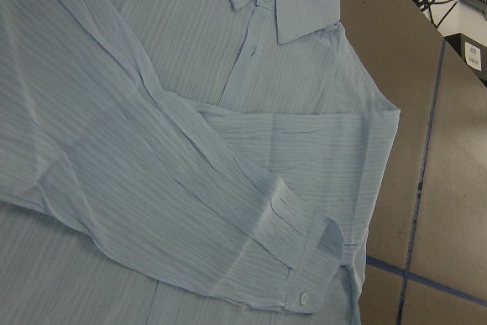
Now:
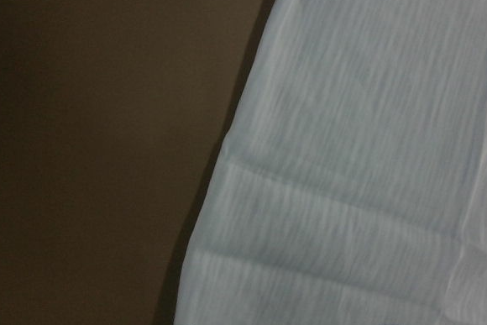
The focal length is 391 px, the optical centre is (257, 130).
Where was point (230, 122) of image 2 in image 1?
out of view
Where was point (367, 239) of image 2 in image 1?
out of view
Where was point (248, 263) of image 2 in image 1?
out of view
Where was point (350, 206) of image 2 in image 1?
out of view
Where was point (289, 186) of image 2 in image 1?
out of view
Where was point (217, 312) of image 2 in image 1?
out of view
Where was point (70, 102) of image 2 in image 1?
out of view
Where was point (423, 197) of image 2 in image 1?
out of view
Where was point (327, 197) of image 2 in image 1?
out of view
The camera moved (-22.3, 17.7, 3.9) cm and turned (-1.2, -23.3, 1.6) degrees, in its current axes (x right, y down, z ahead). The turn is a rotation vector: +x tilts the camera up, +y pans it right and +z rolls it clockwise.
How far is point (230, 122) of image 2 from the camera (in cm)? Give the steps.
In image 1: out of view, so can't triangulate
Depth by eye ≈ 19.7 cm
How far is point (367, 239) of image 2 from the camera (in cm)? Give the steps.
In image 1: out of view, so can't triangulate
Depth by eye ≈ 21.3 cm
